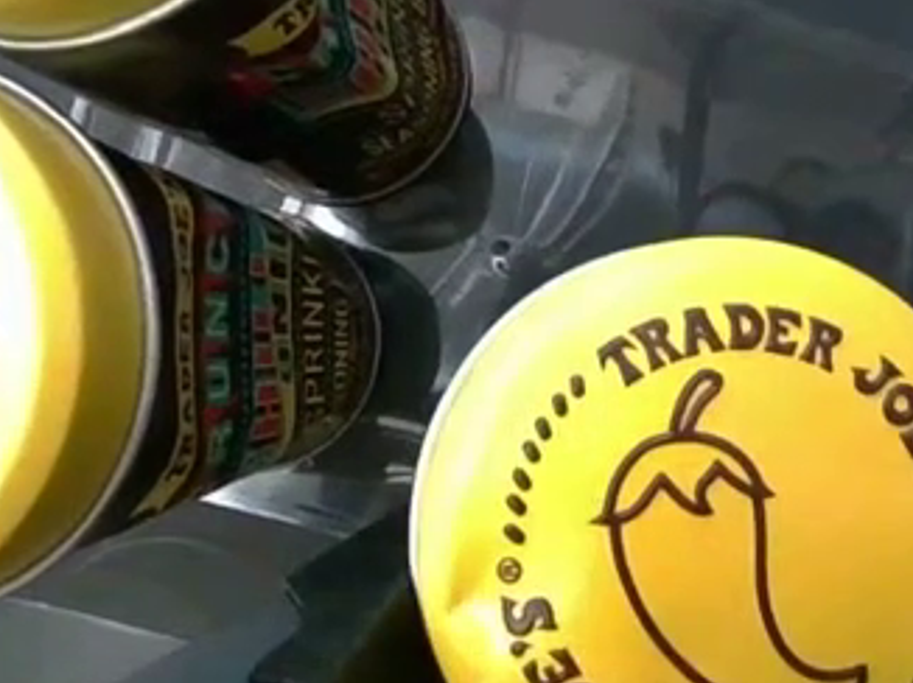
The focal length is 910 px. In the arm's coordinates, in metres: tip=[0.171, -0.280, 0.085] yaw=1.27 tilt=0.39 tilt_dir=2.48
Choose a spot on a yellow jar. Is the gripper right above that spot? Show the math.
Yellow jar: at (712, 547)
Where the gripper would land: (677, 519)
Offset right in the image ≈ -0.007 m, ignoring height (the point only appears right of the landing spot because of the viewpoint)
Offset up in the image ≈ 0.004 m
Image right, in the arm's axes = (cos(yaw), sin(yaw)) = (cos(1.27), sin(1.27)) = (0.296, 0.955)
Image up, in the arm's axes = (-sin(yaw), cos(yaw)) = (-0.955, 0.296)
Move = offset right * image right + offset up * image up = -0.007 * (0.296, 0.955) + 0.004 * (-0.955, 0.296) = (-0.006, -0.006) m
New position = tip + move = (0.171, -0.280) + (-0.006, -0.006) = (0.165, -0.286) m
Length of the move = sqrt((-0.006)^2 + (-0.006)^2) = 0.008 m
Lined up (within 0.02 m)? 0.008 < 0.02, so yes
